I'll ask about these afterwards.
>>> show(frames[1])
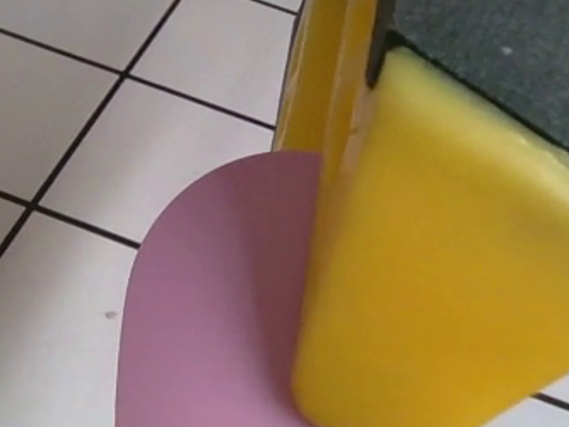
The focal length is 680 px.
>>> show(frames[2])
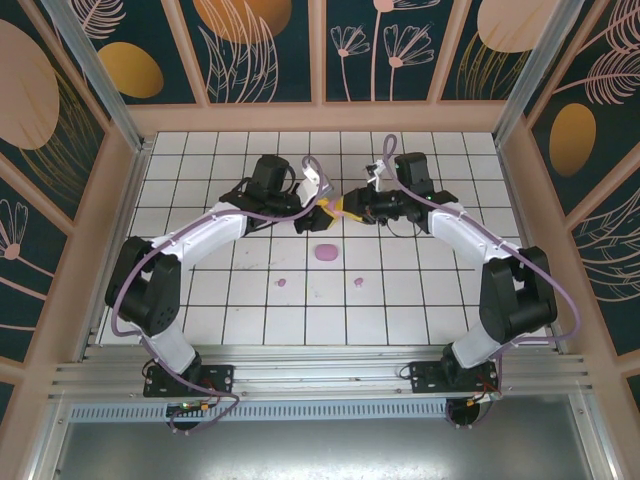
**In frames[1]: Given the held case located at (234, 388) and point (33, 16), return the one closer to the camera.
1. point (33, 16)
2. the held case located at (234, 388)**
2

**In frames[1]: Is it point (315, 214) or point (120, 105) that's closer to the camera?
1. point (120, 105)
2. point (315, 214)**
2

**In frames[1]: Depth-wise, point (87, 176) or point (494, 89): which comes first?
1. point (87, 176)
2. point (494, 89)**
2

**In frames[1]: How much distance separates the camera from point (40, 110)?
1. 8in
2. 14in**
2

